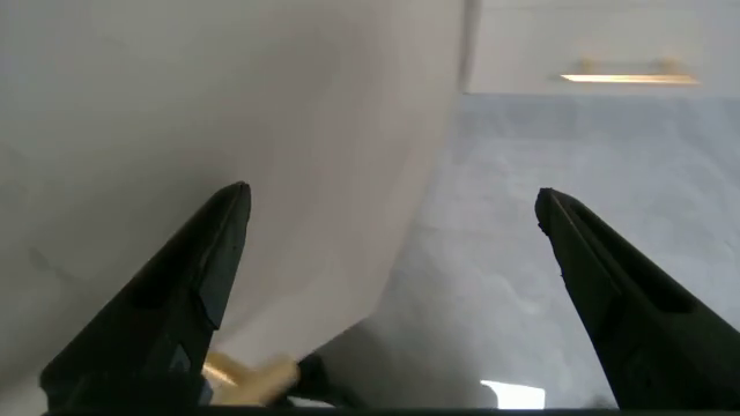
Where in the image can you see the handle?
[250,372]

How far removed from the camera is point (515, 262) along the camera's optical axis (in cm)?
67.0

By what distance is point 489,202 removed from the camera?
0.689m

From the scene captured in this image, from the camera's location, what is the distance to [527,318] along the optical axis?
0.655 metres

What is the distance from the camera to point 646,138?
64.8cm

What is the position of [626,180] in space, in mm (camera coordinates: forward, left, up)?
(648, -446, 46)

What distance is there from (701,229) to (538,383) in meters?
0.370

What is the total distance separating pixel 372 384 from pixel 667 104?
2.367ft

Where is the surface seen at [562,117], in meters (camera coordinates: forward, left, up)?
(0.682, -0.353, 0.163)

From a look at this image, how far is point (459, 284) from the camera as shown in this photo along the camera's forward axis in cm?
68.2

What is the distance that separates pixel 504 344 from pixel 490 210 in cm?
23.6

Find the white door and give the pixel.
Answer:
[231, 116]

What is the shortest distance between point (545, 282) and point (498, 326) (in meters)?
0.111

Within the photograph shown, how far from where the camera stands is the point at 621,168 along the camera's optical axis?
65.2cm

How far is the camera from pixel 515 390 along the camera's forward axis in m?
0.650

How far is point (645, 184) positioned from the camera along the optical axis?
641mm
